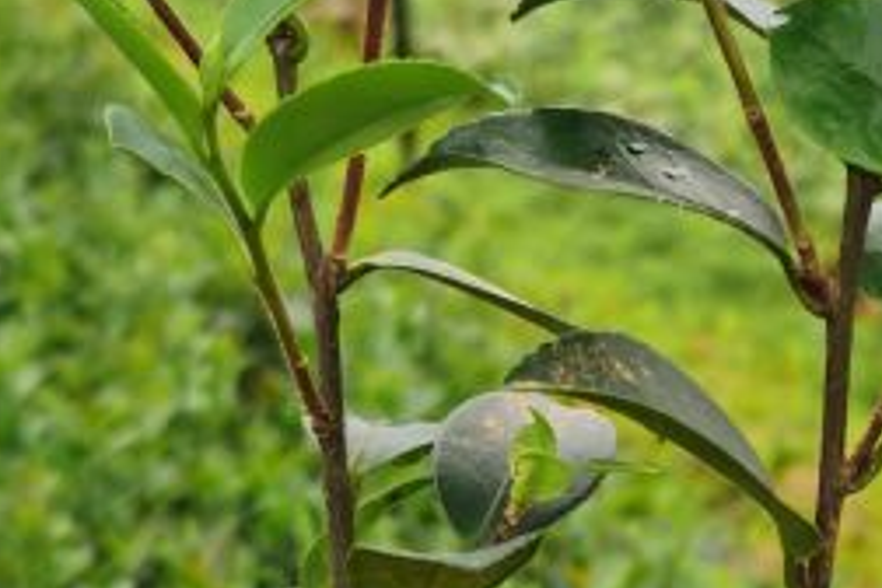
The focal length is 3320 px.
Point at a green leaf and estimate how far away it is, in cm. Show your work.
Position in the image: (603, 166)
Opposite edges: (446, 134), (778, 215)
Size in pixels = sqrt((778 - 446)^2 + (215 - 134)^2) = 342 px
Actual size: about 4.9 cm
Distance from the camera = focal length * actual size / size in pixels = 3320 * 4.9 / 342 = 47.6 cm
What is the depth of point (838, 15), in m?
0.452
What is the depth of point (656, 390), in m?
0.462
